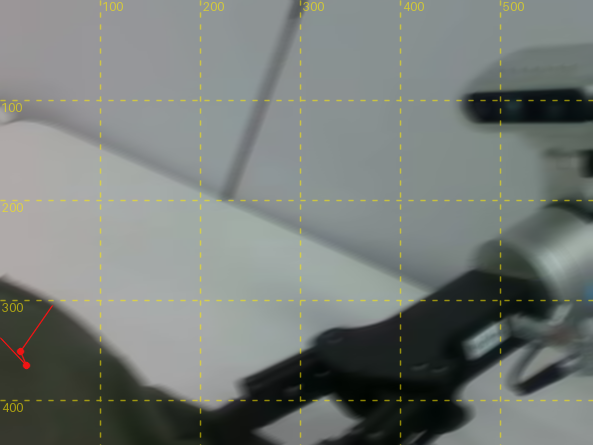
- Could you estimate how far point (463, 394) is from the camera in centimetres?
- About 67.6 cm.
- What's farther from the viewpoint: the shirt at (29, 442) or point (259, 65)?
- Point (259, 65).
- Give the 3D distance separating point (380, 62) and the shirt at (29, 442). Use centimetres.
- About 44.7 cm.
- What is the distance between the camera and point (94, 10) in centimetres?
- About 83.5 cm.
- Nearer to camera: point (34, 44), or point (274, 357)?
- Point (274, 357).
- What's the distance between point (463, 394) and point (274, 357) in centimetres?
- About 13.7 cm.
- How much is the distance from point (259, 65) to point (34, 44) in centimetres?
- About 19.1 cm.
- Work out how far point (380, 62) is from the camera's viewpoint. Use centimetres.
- About 80.0 cm.
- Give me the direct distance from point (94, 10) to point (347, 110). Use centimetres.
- About 22.3 cm.
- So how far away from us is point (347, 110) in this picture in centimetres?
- About 81.6 cm.
